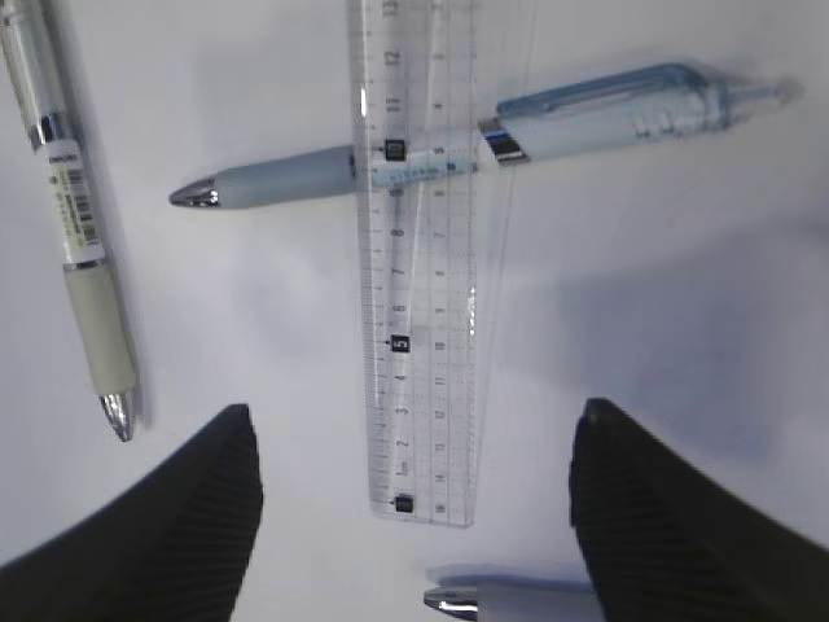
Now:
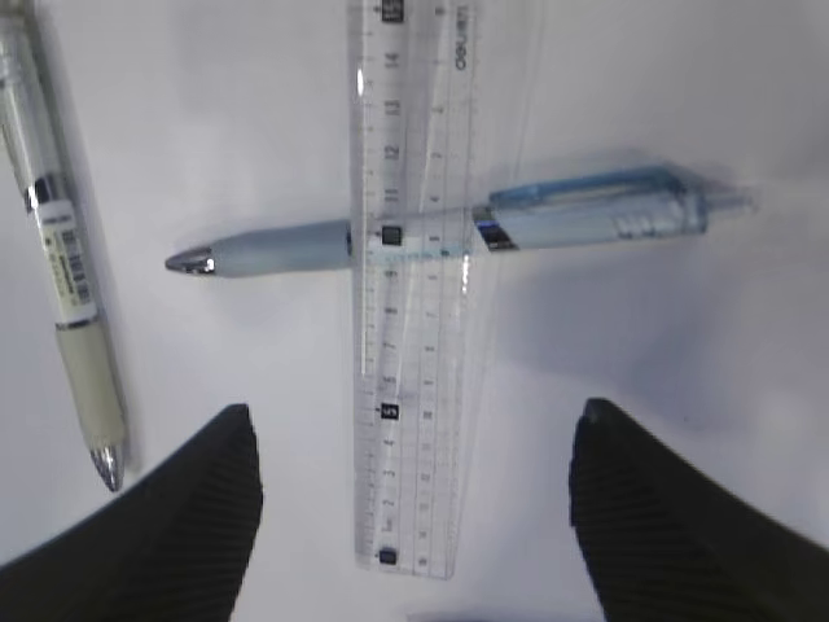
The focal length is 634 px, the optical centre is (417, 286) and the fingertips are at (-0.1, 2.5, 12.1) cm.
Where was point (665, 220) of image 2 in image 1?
[685, 117]
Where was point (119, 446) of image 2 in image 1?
[130, 395]
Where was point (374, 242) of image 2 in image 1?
[378, 159]
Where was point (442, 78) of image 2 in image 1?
out of view
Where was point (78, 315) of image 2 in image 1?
[85, 256]
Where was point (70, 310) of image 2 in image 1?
[77, 250]
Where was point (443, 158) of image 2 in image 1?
[446, 61]
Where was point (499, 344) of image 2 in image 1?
[513, 266]
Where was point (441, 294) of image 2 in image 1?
[449, 212]
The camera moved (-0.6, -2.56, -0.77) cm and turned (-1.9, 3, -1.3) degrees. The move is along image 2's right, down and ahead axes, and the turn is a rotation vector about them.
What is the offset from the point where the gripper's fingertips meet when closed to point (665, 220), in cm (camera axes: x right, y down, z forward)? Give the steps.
In image 1: (685, 117)
Lens distortion: small
Corrected for the turn = (685, 117) rotated by (1.9, -3, 1.3) degrees = (653, 104)
Parallax in y = 104 - 220 = -116 px
Pixels from centre = 104 - 286 = -182 px
Depth = (focal length × move down - pixels from centre × move ahead) / parallax = (634 × (-2.56) - (-182) × (-0.77)) / (-116) = (-1623.04 - 140.14) / (-116) = -1763.18 / (-116) = 15.2 cm
Right of the camera = (x - centre x) × depth / focal length = (665 - 417) × 15.2 / 634 = 5.9 cm
Down from the camera = (y - centre y) × depth / focal length = (220 - 286) × 15.2 / 634 = -1.6 cm
From the fingertips = (right, down, depth) - fingertips = (5.9, -1.6, 15.2) - (-0.1, 2.5, 12.1) = (6.0, -4.1, 3.1) cm
Would the fingertips close on that exact spot? no
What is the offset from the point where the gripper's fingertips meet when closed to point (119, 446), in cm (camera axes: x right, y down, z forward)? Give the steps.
In image 1: (130, 395)
Lens distortion: small
Corrected for the turn = (130, 395) rotated by (1.9, -3, 1.3) degrees = (88, 369)
Parallax in y = 369 - 446 = -77 px
Pixels from centre = 369 - 286 = 83 px
Depth = (focal length × move down - pixels from centre × move ahead) / parallax = (634 × (-2.56) - 83 × (-0.77)) / (-77) = (-1623.04 - (-63.91)) / (-77) = -1559.13 / (-77) = 20.2 cm
Right of the camera = (x - centre x) × depth / focal length = (119 - 417) × 20.2 / 634 = -9.5 cm
Down from the camera = (y - centre y) × depth / focal length = (446 - 286) × 20.2 / 634 = 5.1 cm
From the fingertips = (right, down, depth) - fingertips = (-9.5, 5.1, 20.2) - (-0.1, 2.5, 12.1) = (-9.4, 2.6, 8.1) cm
Would the fingertips close on that exact spot? no
